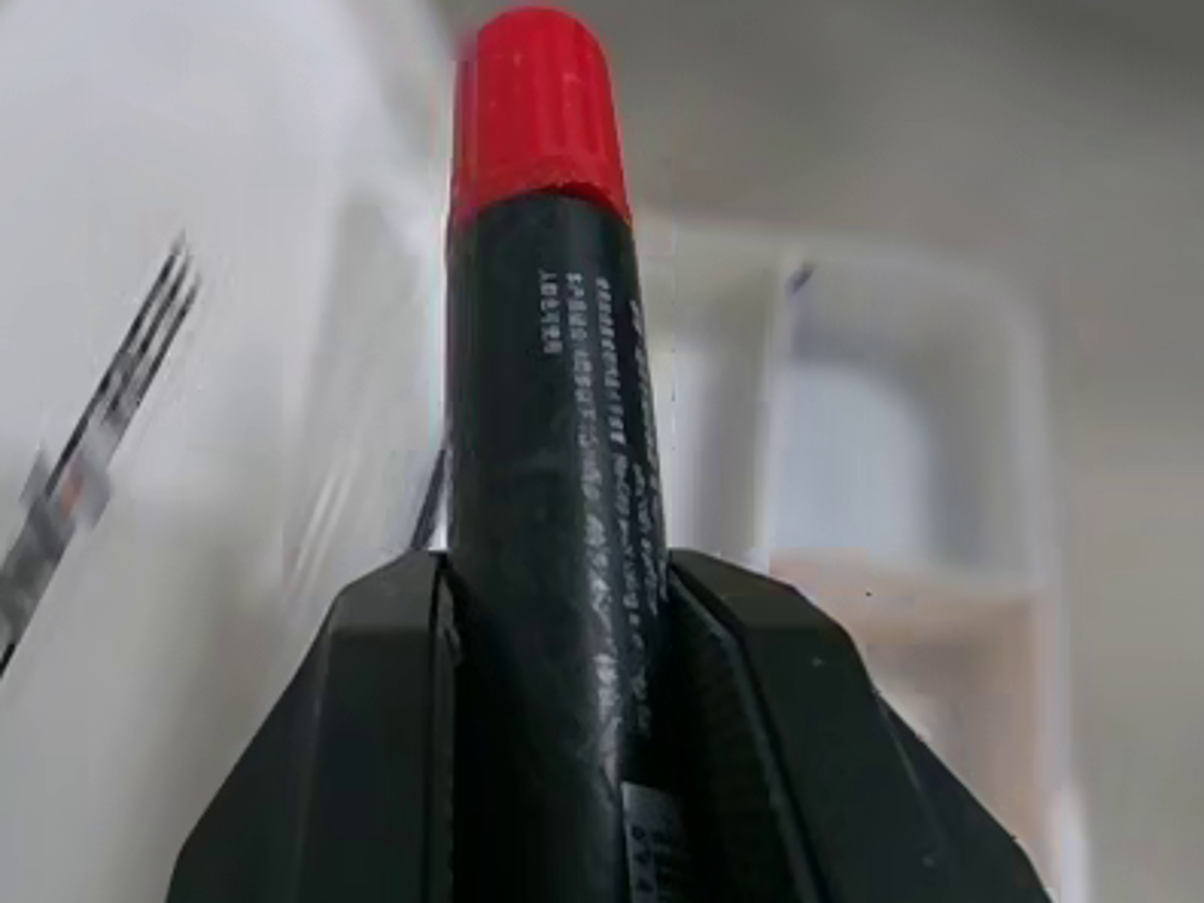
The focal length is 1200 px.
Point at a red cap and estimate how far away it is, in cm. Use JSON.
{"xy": [533, 86], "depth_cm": 11.8}
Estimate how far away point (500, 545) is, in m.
0.09
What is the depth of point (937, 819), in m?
0.06
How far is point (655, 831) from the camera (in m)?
0.07
